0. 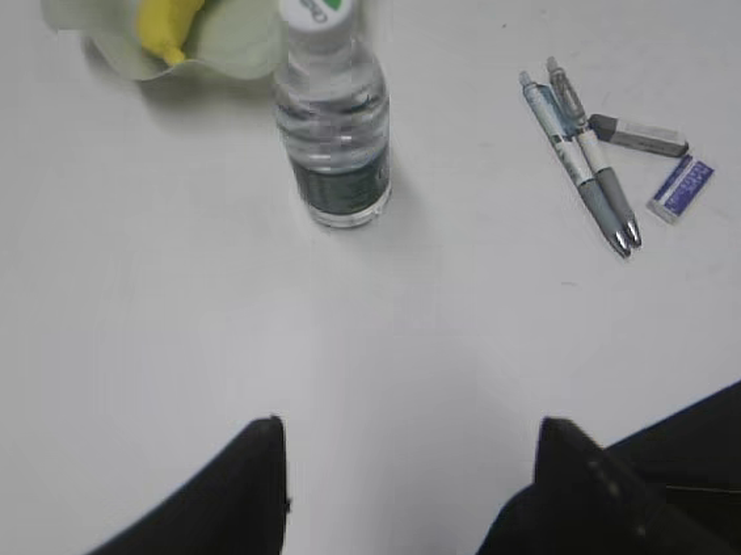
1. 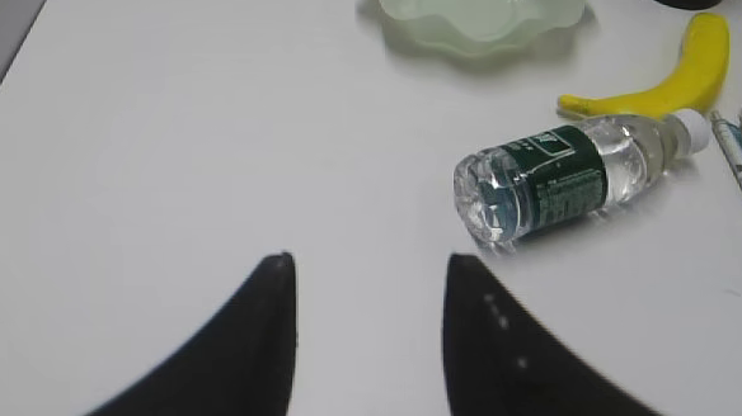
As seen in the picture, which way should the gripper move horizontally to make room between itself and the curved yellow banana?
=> left
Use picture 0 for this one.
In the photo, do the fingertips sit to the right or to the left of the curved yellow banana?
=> right
